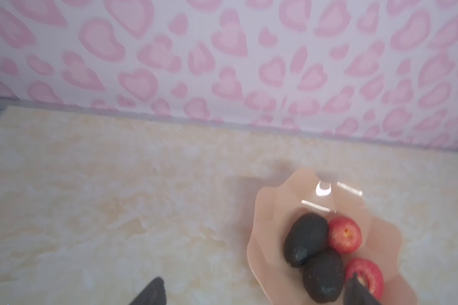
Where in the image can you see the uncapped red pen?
I can't find the uncapped red pen in this picture.
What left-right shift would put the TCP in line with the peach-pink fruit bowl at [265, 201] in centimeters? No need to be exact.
Right by 2 cm.
